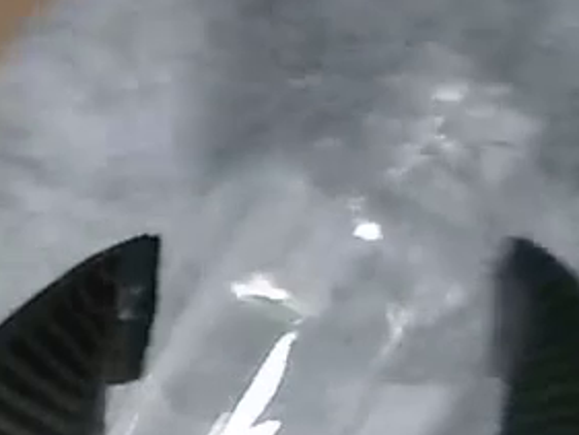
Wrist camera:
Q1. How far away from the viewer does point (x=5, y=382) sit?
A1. Roughly 10.2 centimetres from the viewpoint.

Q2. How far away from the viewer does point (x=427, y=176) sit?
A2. Roughly 13.6 centimetres from the viewpoint.

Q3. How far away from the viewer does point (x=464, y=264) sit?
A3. Roughly 14.2 centimetres from the viewpoint.

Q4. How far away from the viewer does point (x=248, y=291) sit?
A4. Roughly 14.6 centimetres from the viewpoint.

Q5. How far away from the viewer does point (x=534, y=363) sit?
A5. Roughly 10.6 centimetres from the viewpoint.

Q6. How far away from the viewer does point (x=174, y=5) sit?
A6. Roughly 12.6 centimetres from the viewpoint.

